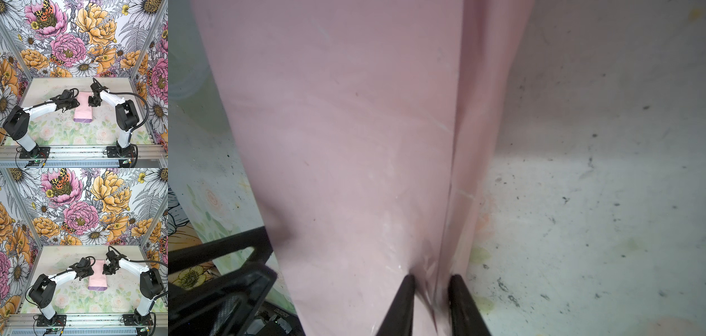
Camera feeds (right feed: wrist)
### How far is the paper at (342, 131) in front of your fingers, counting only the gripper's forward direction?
0.019 m

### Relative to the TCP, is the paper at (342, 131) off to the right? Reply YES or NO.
NO

